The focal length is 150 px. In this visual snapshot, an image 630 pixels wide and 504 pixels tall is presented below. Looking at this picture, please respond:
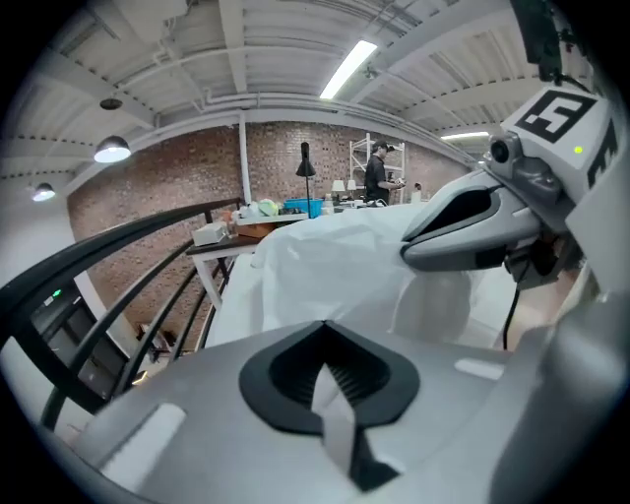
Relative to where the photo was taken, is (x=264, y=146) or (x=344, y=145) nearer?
(x=264, y=146)

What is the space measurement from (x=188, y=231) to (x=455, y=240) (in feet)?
11.69

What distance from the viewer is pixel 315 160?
2.72m

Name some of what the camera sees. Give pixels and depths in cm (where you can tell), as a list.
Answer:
- brick wall [285,157]: 254.4 cm
- standing person [377,175]
- dark desk lamp [304,162]: 83.1 cm

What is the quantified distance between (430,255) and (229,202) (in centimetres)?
233.2

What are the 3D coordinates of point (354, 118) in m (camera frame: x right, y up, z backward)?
(0.777, 2.811, -2.569)

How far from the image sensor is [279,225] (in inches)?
31.72

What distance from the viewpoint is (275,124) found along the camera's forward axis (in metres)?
2.26

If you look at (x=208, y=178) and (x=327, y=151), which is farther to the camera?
(x=327, y=151)

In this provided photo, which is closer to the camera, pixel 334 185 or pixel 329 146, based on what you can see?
pixel 334 185

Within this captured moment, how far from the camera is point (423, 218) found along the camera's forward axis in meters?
0.12

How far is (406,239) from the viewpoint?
121 millimetres

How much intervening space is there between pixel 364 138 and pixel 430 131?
254.7 cm

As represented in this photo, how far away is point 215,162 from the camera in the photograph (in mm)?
2181

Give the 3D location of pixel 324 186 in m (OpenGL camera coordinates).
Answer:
(0.114, 1.282, -2.942)

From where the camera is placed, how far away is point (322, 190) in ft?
9.69

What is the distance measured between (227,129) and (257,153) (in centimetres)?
74.6

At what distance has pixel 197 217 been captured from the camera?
2380 millimetres
